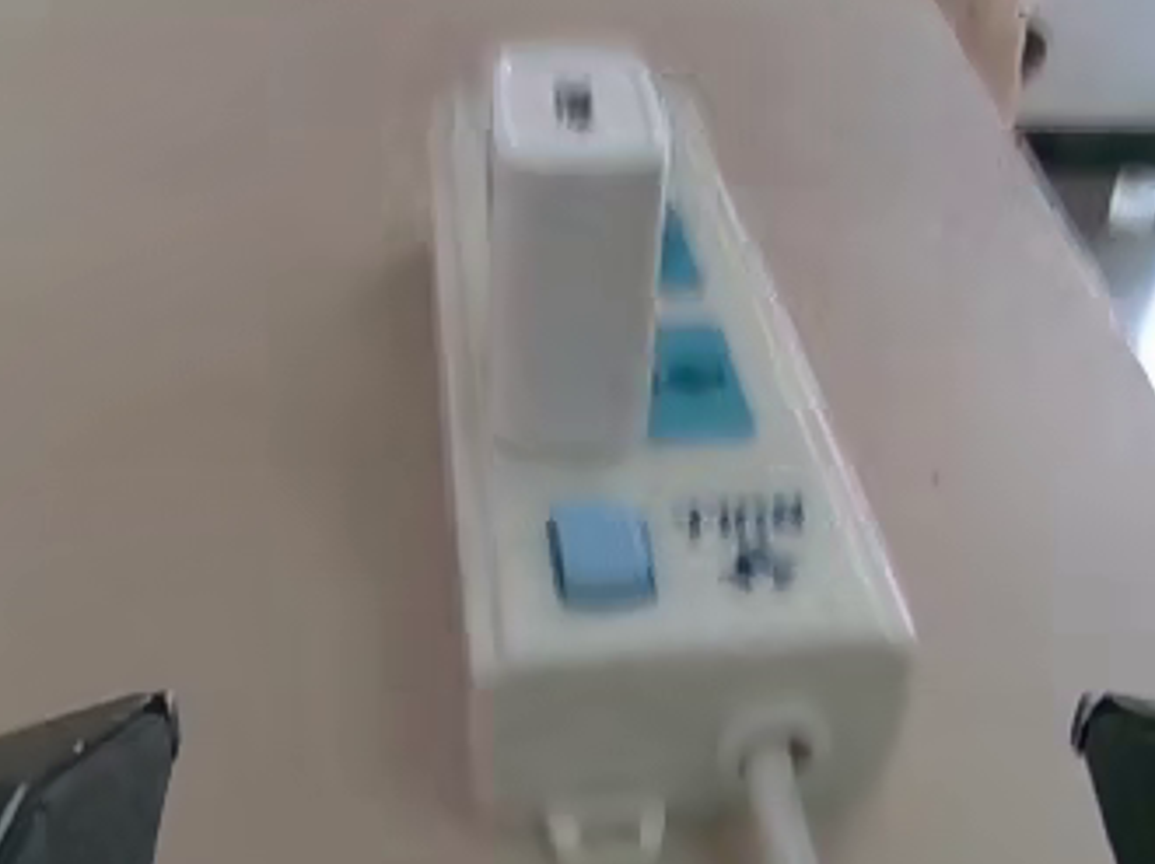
Wider than 0.03 metres? I mean the blue switch at (593,547).
no
